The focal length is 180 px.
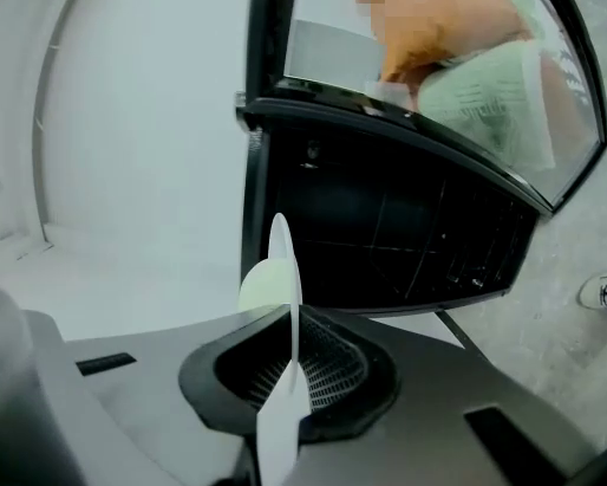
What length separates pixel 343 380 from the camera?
0.248ft

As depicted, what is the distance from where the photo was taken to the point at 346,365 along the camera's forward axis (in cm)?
7.3

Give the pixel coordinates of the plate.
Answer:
(284, 300)

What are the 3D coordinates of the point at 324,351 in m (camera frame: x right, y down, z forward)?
(0.011, 0.058, 0.089)

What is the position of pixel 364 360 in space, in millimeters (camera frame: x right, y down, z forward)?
(24, 47, 64)

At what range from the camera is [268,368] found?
0.293 feet

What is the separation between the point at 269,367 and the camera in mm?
90

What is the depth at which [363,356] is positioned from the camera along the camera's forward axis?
0.214 ft

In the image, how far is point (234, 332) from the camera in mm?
75

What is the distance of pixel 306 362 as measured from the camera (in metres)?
0.10

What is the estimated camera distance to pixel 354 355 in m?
0.07
